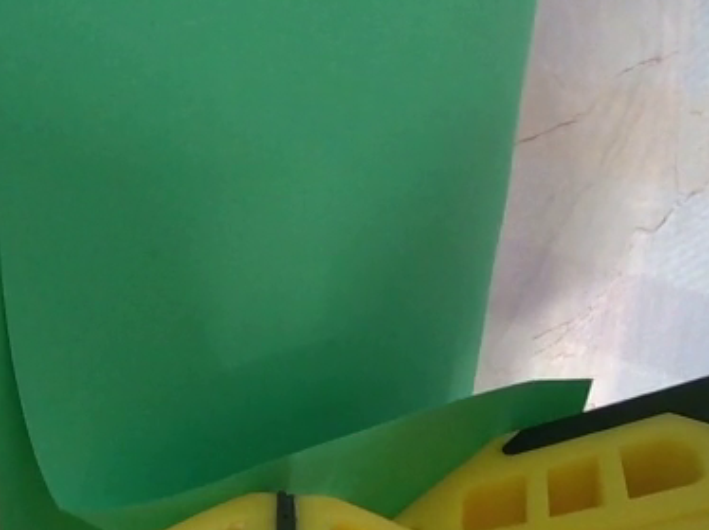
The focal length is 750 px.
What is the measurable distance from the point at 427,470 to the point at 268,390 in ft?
0.10

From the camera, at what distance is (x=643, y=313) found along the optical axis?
23.2 cm

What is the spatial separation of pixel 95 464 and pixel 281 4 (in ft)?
0.19

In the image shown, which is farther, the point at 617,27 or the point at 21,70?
the point at 617,27

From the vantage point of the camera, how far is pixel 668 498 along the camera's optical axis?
0.10 m

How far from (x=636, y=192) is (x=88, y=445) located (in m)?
0.16

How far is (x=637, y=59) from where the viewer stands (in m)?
0.18

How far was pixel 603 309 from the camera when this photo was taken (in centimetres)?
20.4

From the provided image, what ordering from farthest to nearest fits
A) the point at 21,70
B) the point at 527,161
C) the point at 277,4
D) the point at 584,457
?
the point at 527,161 → the point at 584,457 → the point at 277,4 → the point at 21,70

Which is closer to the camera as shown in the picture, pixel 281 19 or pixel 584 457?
pixel 281 19

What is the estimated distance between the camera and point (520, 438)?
0.12 m

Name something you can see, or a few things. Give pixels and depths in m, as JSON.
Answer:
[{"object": "paper", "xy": [256, 142], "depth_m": 0.090}]

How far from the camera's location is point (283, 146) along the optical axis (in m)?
0.09

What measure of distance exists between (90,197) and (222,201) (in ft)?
0.06

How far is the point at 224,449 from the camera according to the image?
0.10m

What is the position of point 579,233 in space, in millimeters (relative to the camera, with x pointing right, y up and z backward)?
(51, 7, -177)

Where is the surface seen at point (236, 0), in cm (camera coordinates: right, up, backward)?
(-1.3, 3.0, -8.2)

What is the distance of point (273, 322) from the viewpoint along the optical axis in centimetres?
10.0
